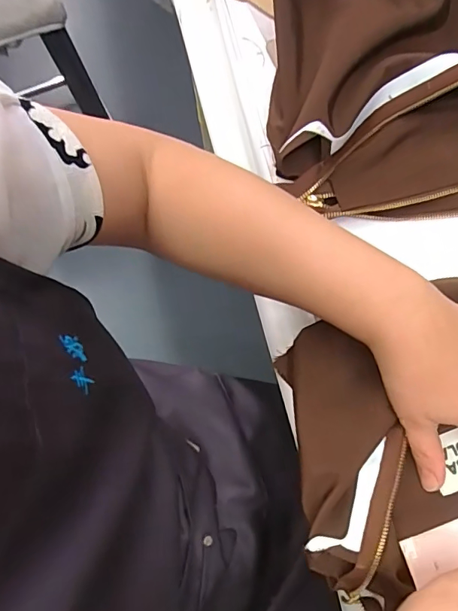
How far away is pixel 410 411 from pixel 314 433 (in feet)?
0.224

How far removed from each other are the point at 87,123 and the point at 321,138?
0.581 feet

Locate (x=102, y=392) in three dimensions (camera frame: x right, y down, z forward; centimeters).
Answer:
(-7.6, 5.4, 29.0)

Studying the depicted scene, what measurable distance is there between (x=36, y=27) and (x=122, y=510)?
0.977 m

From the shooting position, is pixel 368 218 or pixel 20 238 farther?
pixel 368 218

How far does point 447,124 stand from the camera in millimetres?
420

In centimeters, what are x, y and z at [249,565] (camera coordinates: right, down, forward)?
(2.3, 27.7, 48.1)

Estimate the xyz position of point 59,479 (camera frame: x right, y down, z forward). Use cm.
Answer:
(-8.4, 8.7, 23.6)

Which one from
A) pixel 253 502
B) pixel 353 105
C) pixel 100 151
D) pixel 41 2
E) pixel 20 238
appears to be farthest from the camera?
pixel 41 2

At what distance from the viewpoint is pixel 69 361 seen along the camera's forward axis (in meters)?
0.275

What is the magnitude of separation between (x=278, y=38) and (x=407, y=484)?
38.0 centimetres

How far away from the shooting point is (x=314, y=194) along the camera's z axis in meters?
0.401

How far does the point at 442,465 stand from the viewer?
0.314 meters

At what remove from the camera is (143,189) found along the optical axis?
326 mm

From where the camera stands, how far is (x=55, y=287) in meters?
0.300

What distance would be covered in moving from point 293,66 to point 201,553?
1.454ft

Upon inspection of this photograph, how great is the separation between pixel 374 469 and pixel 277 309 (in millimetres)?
195

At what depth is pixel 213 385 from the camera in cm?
54.3

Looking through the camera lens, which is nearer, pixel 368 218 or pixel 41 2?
pixel 368 218

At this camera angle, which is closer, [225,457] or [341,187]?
[341,187]

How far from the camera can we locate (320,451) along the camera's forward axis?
0.313m

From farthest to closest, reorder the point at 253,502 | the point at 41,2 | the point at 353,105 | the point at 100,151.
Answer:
the point at 41,2
the point at 253,502
the point at 353,105
the point at 100,151

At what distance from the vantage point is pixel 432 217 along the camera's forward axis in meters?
0.403
